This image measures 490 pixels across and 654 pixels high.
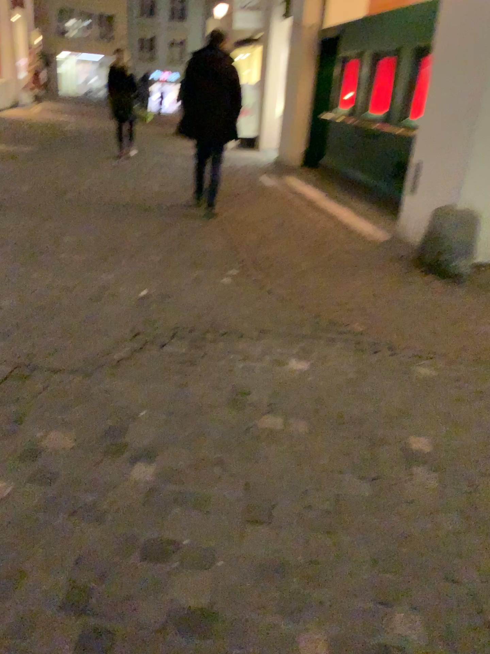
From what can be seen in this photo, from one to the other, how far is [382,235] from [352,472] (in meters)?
3.40

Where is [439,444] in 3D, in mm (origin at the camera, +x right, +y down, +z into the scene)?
(772, 493, 2146)

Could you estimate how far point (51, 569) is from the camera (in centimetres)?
144

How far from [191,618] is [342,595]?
0.41m

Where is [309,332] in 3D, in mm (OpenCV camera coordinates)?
(357, 68, 2988)

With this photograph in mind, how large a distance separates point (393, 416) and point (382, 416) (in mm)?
46

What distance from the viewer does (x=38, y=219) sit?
4410 millimetres

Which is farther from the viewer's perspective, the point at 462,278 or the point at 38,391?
the point at 462,278

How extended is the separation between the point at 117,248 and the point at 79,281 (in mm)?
721

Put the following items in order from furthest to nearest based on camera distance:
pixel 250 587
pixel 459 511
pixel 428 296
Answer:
pixel 428 296 → pixel 459 511 → pixel 250 587

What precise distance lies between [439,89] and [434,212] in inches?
44.3

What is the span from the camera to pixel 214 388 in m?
2.36

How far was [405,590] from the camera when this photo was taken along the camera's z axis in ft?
4.91

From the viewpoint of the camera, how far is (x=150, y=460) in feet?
6.18

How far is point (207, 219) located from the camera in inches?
195

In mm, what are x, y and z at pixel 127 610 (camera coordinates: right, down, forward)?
(-293, 731, 1363)

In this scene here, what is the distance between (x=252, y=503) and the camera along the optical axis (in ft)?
5.73

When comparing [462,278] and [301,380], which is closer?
[301,380]

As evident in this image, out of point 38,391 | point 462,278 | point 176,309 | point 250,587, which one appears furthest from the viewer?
point 462,278

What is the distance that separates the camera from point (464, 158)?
441cm

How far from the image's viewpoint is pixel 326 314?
3236 mm

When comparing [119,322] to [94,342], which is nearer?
[94,342]

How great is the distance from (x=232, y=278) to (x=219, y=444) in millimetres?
1797
